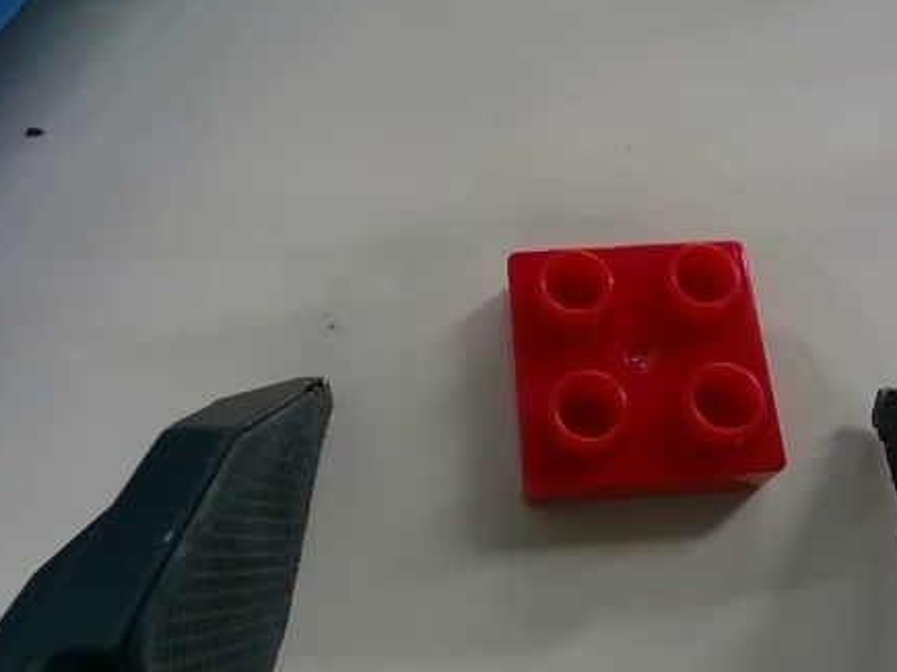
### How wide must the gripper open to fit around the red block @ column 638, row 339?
It measures about 1.3 inches.

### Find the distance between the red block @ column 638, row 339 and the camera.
Maybe 4.2 inches.

